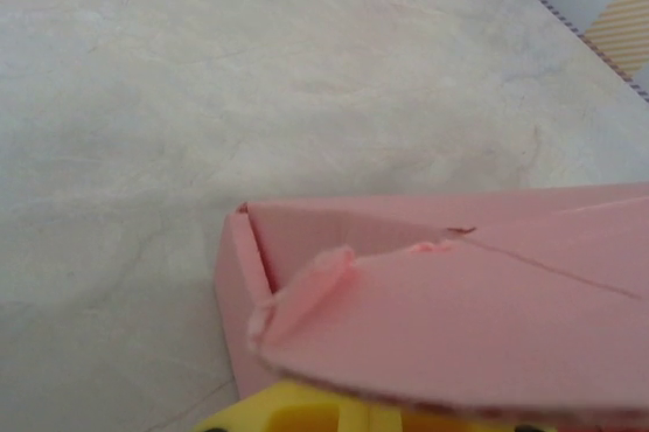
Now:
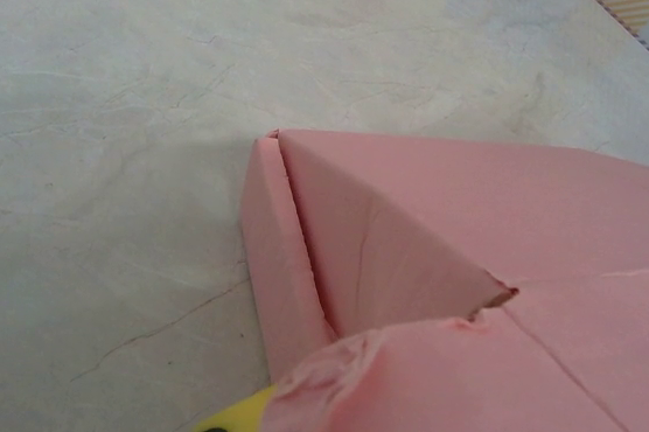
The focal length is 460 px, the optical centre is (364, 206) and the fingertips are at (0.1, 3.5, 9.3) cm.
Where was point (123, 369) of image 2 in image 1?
out of view
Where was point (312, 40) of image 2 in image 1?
[317, 108]
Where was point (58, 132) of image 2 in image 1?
[79, 219]
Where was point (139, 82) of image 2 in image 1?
[155, 163]
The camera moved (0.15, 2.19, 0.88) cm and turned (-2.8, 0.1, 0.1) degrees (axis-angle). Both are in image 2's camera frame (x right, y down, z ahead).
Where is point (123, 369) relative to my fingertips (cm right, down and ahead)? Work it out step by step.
Match in image 1: out of view, so can't triangulate
Estimated depth ≈ 12.2 cm
Right of the camera = (x − centre x) × depth / focal length = (123 − 364) × 12.2 / 460 = -6.4 cm
Down from the camera = (y − centre y) × depth / focal length = (369 − 206) × 12.2 / 460 = 4.3 cm
From the fingertips = (right, down, depth) − fingertips = (-6.4, 4.3, 12.2) − (0.1, 3.5, 9.3) = (-6.5, 0.8, 2.9) cm
Would the fingertips close on that exact spot? no
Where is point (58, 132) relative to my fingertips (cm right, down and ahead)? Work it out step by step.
Match in image 1: (79, 219)
Lens distortion: small
Without the rotation = (79, 219) rotated by (2.8, -0.1, -0.1) degrees = (78, 197)
Shift in y = 197 − 132 = 65 px
Pixels from centre = 197 − 206 = -9 px
Depth = (focal length × move down − pixels from centre × move ahead) / shift = (460 × 2.19 − (-9) × 0.88) / 65 = (1007.4 − (-7.92)) / 65 = 1015.32 / 65 = 15.6 cm
Right of the camera ≈ -10.5 cm
Down from the camera ≈ -2.6 cm
From the fingertips = (right, down, depth) − fingertips = (-10.5, -2.6, 15.6) − (0.1, 3.5, 9.3) = (-10.6, -6.1, 6.3) cm
Would the fingertips close on that exact spot? no
